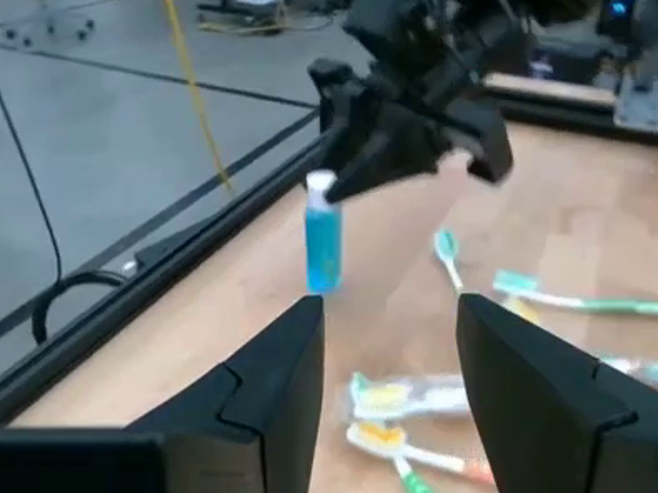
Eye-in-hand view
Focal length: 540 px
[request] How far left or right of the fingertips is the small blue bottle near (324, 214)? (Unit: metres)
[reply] Roughly 0.021 metres left.
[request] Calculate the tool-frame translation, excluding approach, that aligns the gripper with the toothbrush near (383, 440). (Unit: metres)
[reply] Move the gripper 0.015 metres right and 0.164 metres down.
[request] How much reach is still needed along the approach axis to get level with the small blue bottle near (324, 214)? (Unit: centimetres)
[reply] Roughly 26.4 centimetres ahead of the tips.
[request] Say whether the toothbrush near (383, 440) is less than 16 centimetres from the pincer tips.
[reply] Nope
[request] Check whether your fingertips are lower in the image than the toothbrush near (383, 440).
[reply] Nope.
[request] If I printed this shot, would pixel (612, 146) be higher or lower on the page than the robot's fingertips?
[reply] Pixel (612, 146) is higher in the shot.
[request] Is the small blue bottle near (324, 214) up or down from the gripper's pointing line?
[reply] Move the gripper down.
